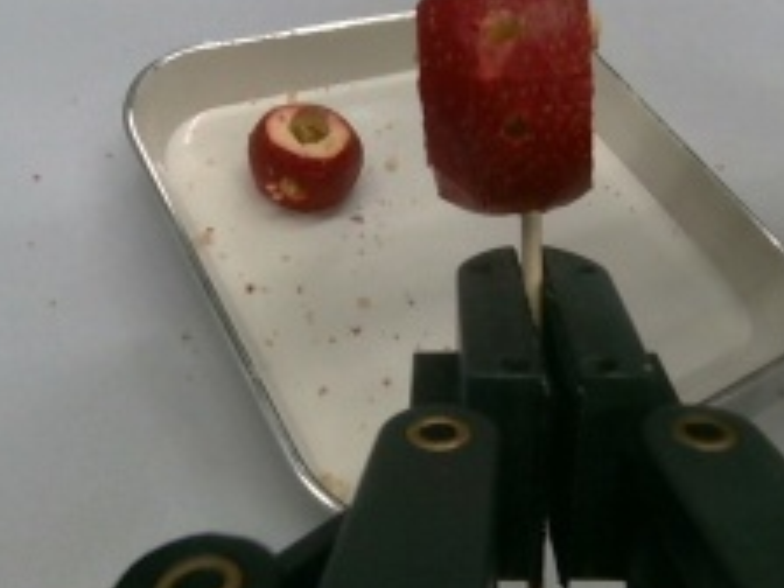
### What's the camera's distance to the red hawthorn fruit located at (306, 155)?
19.0 centimetres

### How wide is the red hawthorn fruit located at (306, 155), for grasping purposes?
2.8 centimetres

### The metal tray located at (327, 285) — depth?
18.9 centimetres

